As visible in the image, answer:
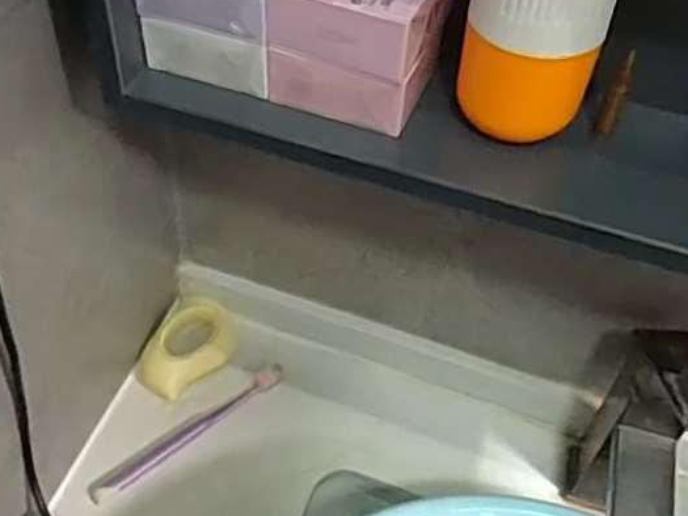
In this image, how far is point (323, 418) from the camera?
0.720 meters

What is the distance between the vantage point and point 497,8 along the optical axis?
0.376 metres

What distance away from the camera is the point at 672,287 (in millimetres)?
597

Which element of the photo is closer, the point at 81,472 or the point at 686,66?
the point at 686,66

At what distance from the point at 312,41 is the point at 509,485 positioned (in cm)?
43.3

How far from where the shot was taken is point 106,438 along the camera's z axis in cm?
68.8

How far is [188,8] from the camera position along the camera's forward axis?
42.5 cm

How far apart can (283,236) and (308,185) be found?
7.4cm

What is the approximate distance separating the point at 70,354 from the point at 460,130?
0.347 metres

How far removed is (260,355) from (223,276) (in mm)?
81

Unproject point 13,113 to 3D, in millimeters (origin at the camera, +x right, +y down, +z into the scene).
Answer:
(-186, -81, 440)

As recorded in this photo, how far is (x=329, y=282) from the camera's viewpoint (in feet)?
2.312

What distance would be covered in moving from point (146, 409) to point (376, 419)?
8.02 inches

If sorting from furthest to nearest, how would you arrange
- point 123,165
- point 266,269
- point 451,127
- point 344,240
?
1. point 266,269
2. point 344,240
3. point 123,165
4. point 451,127

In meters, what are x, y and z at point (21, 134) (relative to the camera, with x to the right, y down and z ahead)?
(-0.186, -0.071, 0.452)

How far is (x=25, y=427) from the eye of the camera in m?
0.556

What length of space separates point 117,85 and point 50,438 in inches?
12.34

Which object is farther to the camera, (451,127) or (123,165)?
(123,165)

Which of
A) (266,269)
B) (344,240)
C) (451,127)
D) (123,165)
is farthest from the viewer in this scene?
(266,269)

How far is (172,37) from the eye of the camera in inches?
17.47

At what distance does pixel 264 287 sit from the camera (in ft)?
2.492

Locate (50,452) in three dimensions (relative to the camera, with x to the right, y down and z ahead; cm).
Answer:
(-23.5, 15.6, 63.3)

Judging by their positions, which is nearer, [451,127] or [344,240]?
[451,127]
